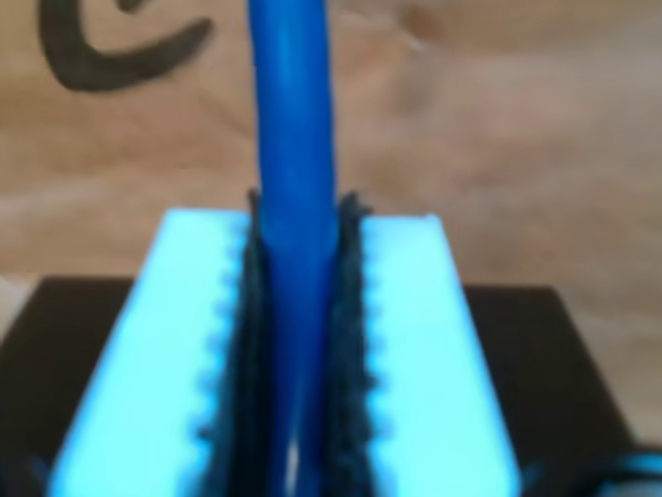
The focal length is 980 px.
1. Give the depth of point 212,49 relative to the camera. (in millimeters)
About 307 mm.
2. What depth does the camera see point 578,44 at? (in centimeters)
30.8 cm.
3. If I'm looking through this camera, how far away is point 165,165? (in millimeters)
The camera is 329 mm from point 165,165.
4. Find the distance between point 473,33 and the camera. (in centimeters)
Close to 30.8 cm.
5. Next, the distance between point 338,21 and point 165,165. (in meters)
About 0.075 m.
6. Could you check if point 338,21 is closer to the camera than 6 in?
no
